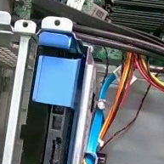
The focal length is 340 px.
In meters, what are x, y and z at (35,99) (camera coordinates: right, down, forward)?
(-0.025, 0.010, 0.184)

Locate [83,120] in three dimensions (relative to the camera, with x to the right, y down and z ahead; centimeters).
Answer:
(0.1, 2.2, 19.2)

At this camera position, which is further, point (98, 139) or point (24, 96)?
point (98, 139)

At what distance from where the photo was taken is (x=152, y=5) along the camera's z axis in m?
0.325

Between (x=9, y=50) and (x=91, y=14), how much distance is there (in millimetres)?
72

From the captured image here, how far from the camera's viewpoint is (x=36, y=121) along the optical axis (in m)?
0.187

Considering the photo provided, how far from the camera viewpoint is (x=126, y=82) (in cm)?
26.7

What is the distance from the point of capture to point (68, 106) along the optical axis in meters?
0.185

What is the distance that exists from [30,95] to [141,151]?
0.572 feet

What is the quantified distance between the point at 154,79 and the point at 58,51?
0.095 m

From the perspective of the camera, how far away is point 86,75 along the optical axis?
195 millimetres

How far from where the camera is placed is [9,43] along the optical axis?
0.756ft

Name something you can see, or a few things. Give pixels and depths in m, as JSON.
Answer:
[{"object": "disk", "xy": [53, 142], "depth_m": 0.186}]

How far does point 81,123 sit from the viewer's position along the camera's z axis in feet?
0.628

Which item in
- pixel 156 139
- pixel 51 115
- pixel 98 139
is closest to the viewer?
pixel 51 115

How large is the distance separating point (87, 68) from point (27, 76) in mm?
35

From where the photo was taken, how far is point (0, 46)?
242mm

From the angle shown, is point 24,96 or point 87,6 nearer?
point 24,96
